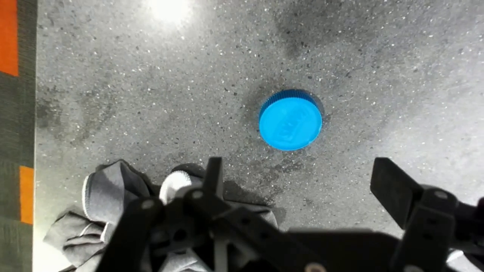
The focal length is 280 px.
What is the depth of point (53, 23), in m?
0.279
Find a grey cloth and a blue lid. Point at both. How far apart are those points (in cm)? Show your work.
Grey cloth: pixel (110, 192), depth ≈ 34.8 cm
Blue lid: pixel (290, 122), depth ≈ 31.5 cm
Difference across the image ≈ 23.7 cm
Depth difference = 34.8 − 31.5 = 3.3 cm
Distance = √(difference across the image² + depth difference²) = √(23.7² + 3.3²) = 23.9 cm
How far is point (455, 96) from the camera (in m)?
0.314
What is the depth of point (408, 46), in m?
0.285
